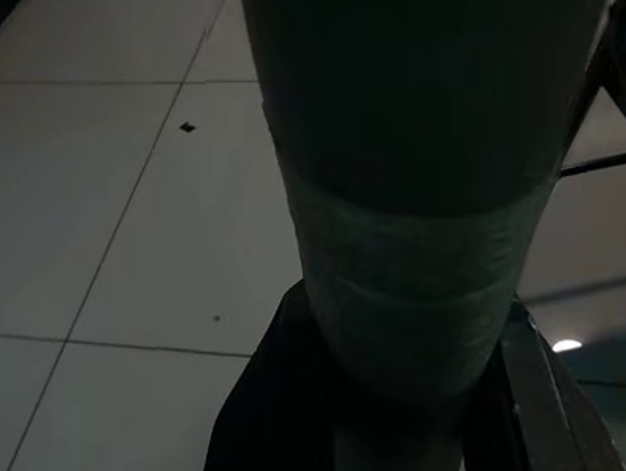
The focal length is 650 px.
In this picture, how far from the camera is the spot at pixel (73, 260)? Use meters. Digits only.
0.977
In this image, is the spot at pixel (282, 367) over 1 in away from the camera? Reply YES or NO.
YES
